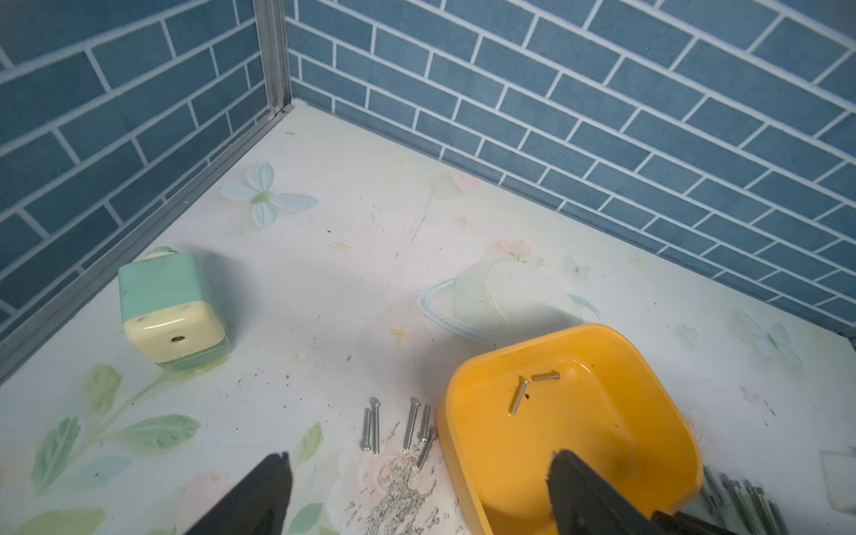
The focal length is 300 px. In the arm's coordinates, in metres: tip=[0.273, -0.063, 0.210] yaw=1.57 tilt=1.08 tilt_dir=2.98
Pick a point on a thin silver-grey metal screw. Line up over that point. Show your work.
Thin silver-grey metal screw: pixel (414, 402)
Spot straight below the gripper: (352, 484)
Gap right in the image ≈ 0.055 m
Gap up in the image ≈ 0.067 m
Image right, in the arm's axes = (cos(yaw), sin(yaw)) = (cos(1.57), sin(1.57)) = (0.001, 1.000)
Image up, in the arm's axes = (-sin(yaw), cos(yaw)) = (-1.000, 0.001)
Move = gap right × image right + gap up × image up = 0.055 × (0.001, 1.000) + 0.067 × (-1.000, 0.001) = (-0.067, 0.055) m
Goal = tip + move = (0.273, -0.063) + (-0.067, 0.055) = (0.206, -0.008) m
Distance to move = √((-0.067)² + 0.055²) = 0.087 m
Lined up already (within 0.02 m)? 0.087 ≥ 0.02, so no
